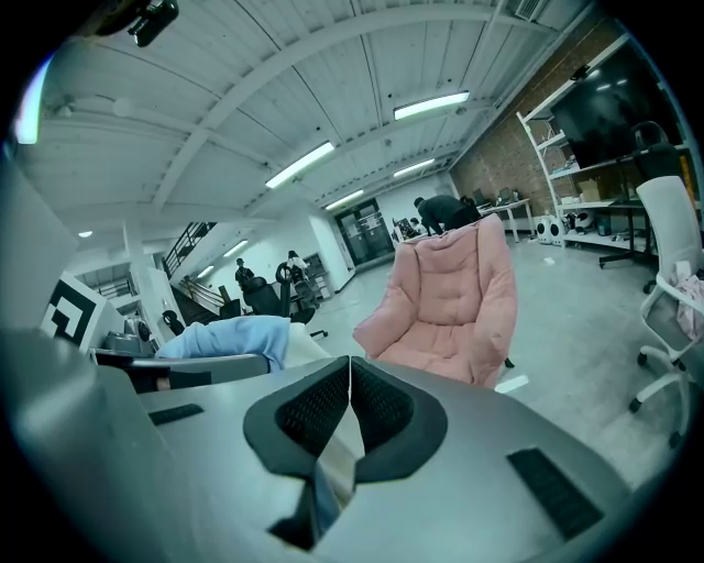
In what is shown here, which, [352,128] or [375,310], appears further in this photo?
[352,128]

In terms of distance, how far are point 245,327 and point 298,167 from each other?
275.6 cm

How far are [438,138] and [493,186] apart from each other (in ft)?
6.12

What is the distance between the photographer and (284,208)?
4315mm

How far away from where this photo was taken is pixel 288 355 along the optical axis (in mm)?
139

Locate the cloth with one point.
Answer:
(226,340)

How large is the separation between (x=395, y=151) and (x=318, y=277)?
379.3cm

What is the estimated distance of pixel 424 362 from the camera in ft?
1.94

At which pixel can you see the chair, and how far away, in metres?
(451, 298), 0.801 metres

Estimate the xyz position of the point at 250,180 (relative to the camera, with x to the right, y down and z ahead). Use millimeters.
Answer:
(-1882, -1782, 2518)

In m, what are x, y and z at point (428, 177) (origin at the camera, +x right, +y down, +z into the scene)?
(2.416, -3.214, 4.594)

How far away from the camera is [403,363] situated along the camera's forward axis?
61.8 centimetres

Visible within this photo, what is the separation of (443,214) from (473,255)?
1454mm

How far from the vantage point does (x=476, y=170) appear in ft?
11.55

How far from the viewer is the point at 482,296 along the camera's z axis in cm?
65.8

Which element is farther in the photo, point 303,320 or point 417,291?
point 303,320

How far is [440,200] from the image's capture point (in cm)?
191.4

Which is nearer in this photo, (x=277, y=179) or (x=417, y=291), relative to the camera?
(x=417, y=291)

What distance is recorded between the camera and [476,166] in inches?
135.37
